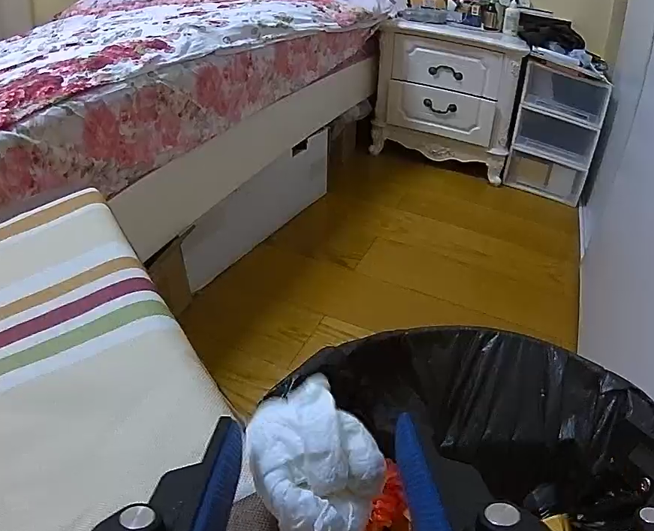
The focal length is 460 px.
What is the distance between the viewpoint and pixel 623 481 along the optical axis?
0.708ft

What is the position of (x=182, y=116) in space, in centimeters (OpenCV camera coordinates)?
(-27.2, -28.9, 82.2)

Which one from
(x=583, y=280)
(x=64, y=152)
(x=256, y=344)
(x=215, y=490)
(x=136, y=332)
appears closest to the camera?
(x=215, y=490)

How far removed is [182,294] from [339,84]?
0.827 m

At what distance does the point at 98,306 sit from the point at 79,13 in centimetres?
234.4

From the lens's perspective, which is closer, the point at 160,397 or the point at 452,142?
the point at 160,397

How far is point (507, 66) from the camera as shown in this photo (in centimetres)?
140.9

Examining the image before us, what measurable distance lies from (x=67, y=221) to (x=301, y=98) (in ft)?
3.479

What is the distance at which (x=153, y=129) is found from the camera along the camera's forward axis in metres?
0.763

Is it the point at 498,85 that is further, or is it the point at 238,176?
the point at 498,85

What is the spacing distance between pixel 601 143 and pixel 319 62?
106.6cm

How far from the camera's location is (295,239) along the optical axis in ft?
4.382

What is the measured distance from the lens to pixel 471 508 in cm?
7.5

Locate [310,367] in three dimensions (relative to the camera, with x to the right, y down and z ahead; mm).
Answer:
(-9, 58, 257)

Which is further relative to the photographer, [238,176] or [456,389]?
[238,176]

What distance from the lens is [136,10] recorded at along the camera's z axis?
1.536 metres

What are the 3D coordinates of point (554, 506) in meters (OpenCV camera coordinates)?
(0.153, 0.155, 0.248)

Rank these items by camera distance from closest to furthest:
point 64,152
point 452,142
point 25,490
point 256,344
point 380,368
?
point 25,490 < point 380,368 < point 64,152 < point 256,344 < point 452,142

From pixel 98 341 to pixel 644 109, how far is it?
1209 millimetres

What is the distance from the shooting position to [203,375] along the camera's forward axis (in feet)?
0.555

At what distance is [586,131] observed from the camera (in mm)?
1439

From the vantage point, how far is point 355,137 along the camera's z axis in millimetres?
1812

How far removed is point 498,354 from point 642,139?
0.945 metres
